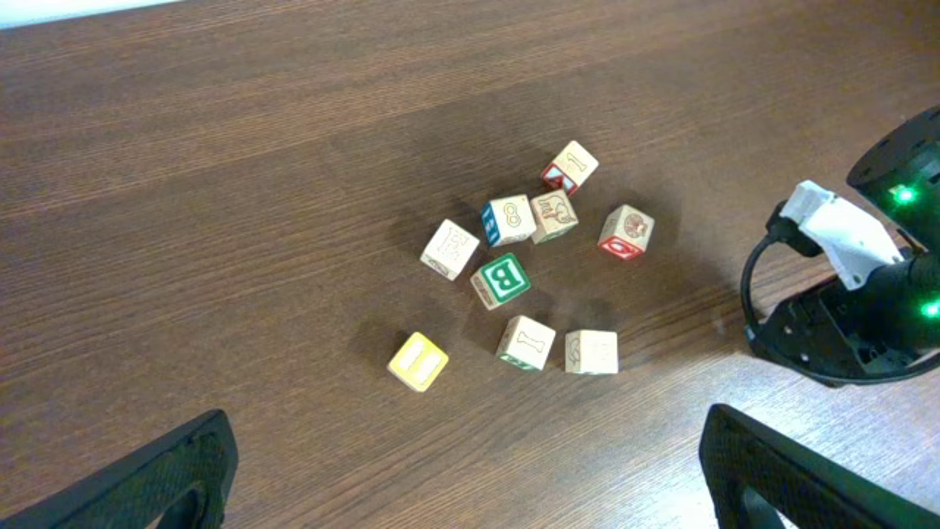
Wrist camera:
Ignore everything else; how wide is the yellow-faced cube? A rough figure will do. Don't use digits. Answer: Three centimetres
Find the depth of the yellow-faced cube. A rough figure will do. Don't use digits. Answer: Thirty-two centimetres
